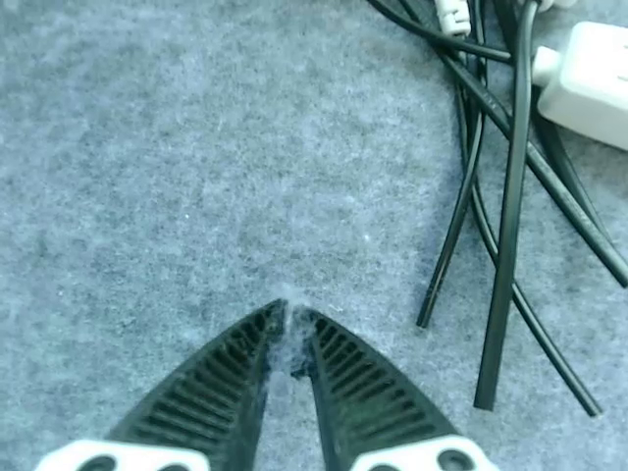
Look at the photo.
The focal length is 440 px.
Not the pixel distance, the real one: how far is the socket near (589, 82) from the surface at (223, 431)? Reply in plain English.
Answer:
140 millimetres or so.
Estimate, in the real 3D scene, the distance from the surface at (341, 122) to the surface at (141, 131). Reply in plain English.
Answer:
Approximately 70 millimetres.
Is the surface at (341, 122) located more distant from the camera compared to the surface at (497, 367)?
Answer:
yep
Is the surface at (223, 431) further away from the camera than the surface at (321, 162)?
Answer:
nope
